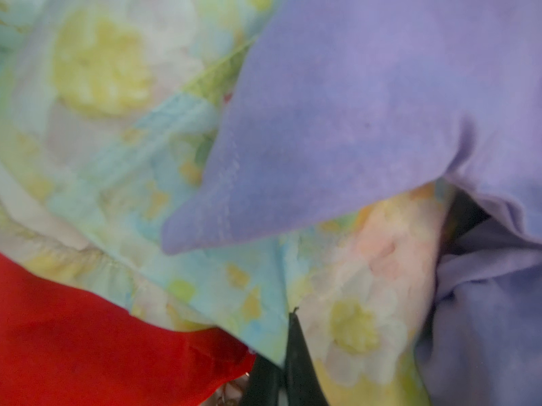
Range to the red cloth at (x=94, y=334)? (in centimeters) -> 9.7
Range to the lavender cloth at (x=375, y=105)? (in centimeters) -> 5.9
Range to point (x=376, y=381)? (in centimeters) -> 10.0
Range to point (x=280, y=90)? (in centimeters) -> 5.9
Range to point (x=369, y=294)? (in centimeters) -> 10.2
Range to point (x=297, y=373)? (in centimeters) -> 6.2
